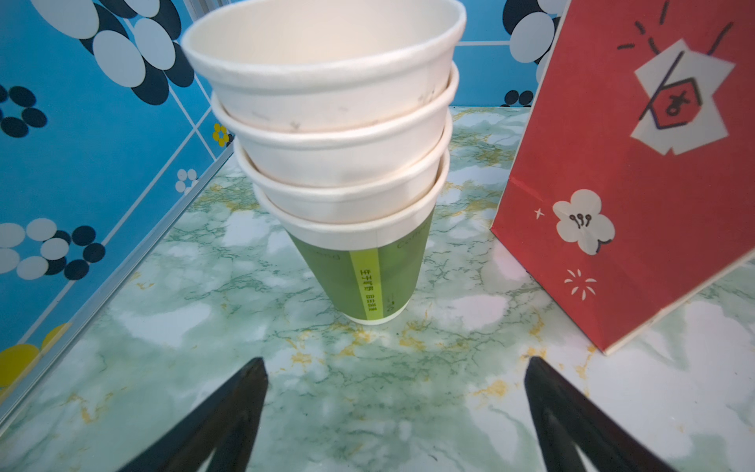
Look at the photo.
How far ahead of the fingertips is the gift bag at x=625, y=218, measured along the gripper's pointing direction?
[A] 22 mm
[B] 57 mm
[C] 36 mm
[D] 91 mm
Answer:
B
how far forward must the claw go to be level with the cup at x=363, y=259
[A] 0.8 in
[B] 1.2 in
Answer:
B
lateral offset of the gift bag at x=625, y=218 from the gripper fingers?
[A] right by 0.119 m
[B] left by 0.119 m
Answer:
A
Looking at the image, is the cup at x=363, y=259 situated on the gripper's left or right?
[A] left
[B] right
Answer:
A
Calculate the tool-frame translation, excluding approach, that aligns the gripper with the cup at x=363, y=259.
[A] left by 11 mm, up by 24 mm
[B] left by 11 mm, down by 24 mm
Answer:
A
